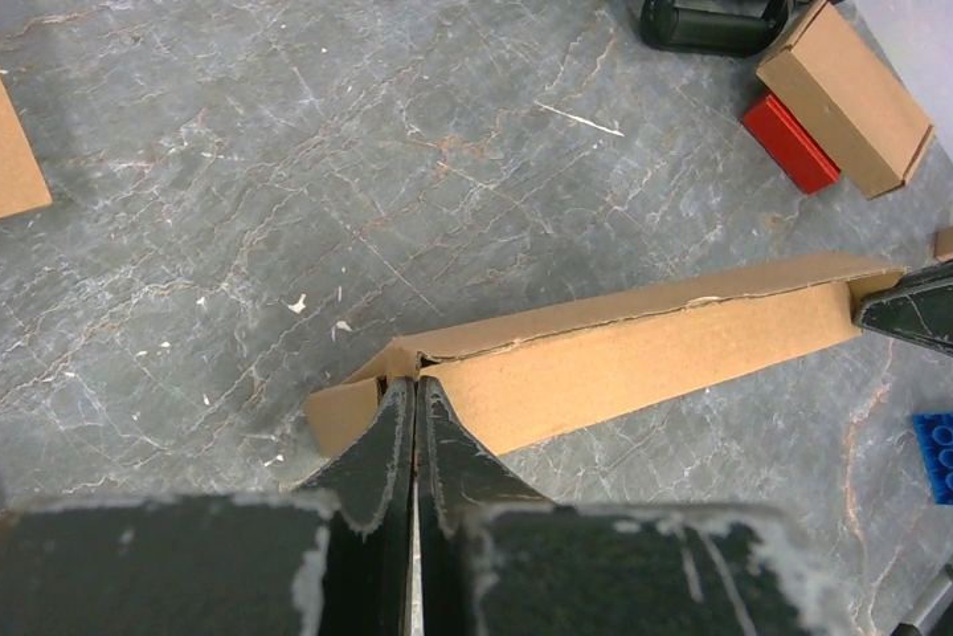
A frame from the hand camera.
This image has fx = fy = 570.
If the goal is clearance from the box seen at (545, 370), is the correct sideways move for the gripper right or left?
left
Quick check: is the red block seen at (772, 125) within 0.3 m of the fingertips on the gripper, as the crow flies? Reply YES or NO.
NO
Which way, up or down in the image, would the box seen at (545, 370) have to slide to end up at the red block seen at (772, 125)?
up
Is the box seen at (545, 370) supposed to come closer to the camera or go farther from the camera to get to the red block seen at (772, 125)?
farther
